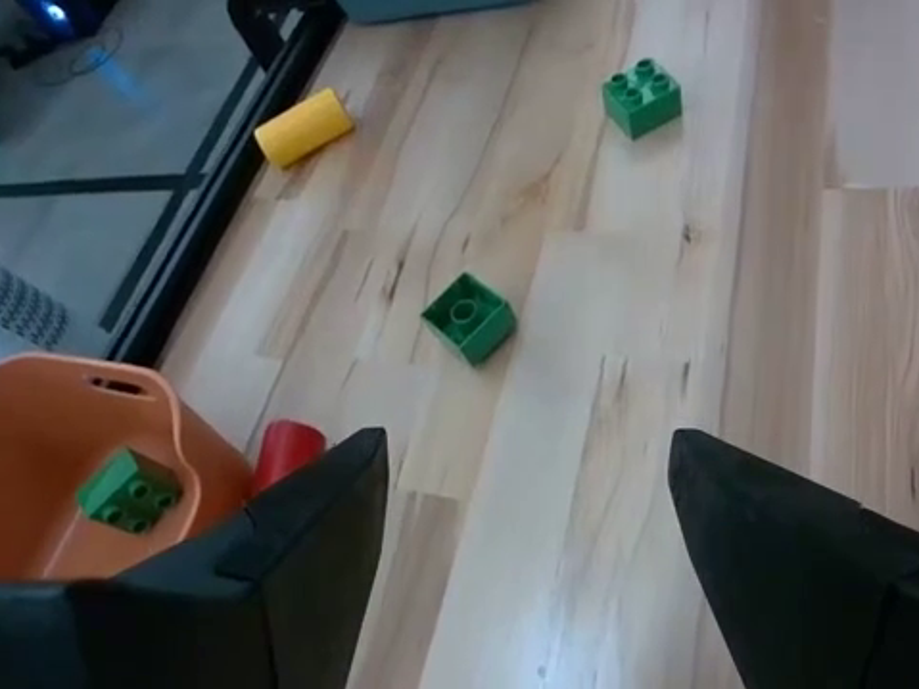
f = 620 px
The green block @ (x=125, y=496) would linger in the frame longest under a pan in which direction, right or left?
left
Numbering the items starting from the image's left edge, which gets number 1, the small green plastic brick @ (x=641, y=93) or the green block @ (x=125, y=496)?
the green block
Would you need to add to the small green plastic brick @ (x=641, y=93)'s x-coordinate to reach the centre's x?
no
